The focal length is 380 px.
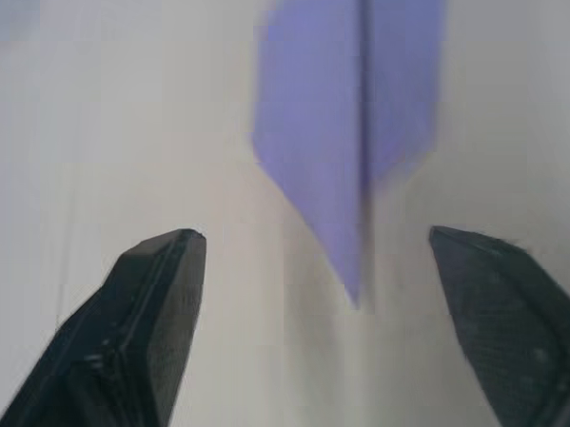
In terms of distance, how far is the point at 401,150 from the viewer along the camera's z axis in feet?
0.517

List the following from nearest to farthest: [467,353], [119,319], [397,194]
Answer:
[119,319]
[467,353]
[397,194]

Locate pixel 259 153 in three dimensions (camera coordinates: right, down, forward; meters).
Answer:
(-0.014, -0.034, 0.211)

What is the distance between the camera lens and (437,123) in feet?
0.494

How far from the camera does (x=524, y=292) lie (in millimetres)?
65

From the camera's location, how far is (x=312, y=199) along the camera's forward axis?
0.596 ft

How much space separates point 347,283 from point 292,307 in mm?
31

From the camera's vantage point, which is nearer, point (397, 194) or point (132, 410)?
point (132, 410)

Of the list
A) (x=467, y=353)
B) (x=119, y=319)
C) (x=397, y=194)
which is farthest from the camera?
(x=397, y=194)

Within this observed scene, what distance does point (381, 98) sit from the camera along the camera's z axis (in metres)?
0.167

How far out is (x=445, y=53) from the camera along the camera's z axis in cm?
15.4

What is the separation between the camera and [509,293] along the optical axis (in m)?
0.067

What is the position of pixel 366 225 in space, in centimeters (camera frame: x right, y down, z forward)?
(3.5, 0.5, 16.1)

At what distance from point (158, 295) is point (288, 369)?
12.1 cm

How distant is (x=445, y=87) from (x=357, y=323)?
0.341 feet

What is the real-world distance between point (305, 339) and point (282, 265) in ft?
0.118

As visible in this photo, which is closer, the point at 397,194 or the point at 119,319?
the point at 119,319

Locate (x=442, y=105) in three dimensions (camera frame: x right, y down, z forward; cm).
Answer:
(6.4, -4.4, 15.1)

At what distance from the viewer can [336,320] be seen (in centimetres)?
16.2

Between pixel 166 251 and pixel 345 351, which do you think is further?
pixel 345 351

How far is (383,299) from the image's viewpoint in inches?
5.90

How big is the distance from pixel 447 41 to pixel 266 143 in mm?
101

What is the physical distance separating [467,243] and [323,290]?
0.307 ft
